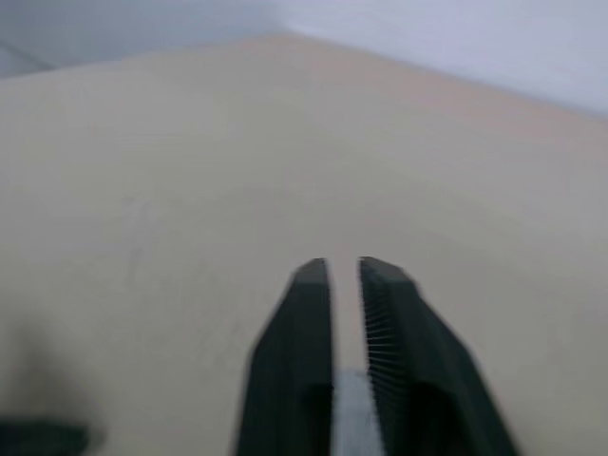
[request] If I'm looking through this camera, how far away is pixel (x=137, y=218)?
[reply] 305 mm
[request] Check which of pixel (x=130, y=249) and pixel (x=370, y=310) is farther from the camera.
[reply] Pixel (x=130, y=249)
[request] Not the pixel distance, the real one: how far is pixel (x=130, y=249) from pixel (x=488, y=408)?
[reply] 267 mm
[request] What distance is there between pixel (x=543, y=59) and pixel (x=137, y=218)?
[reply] 608 mm
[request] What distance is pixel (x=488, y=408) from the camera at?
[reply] 62 mm
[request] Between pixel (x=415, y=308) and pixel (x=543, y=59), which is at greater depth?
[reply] Pixel (x=543, y=59)
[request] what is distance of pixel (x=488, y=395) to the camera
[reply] 63 mm
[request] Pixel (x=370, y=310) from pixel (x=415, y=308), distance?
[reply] 13 mm
